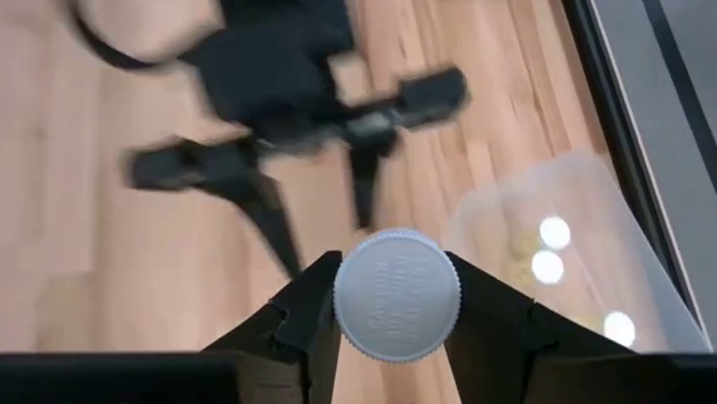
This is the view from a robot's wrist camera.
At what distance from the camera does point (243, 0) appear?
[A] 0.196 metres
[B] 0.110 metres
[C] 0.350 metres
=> A
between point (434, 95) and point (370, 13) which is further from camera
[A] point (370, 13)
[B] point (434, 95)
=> A
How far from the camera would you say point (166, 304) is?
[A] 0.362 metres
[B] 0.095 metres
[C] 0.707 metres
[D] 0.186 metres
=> A
